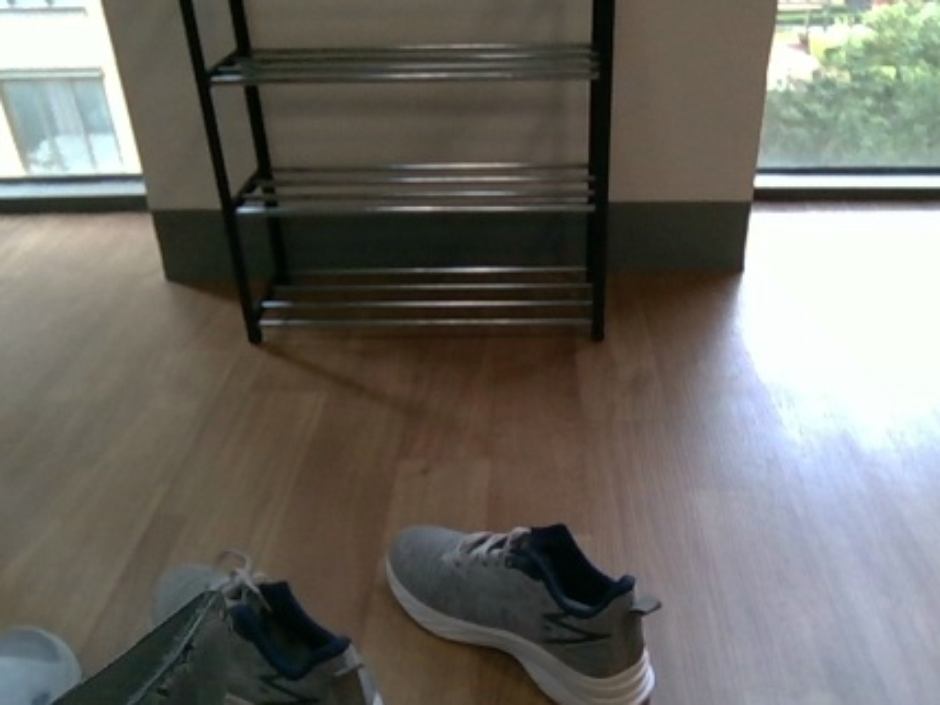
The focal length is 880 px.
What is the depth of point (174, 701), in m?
0.083
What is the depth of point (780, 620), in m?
0.778
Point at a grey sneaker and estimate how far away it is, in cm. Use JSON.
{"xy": [519, 591], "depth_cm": 68.3}
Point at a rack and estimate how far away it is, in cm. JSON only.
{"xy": [299, 301], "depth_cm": 133.4}
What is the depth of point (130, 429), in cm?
104.7
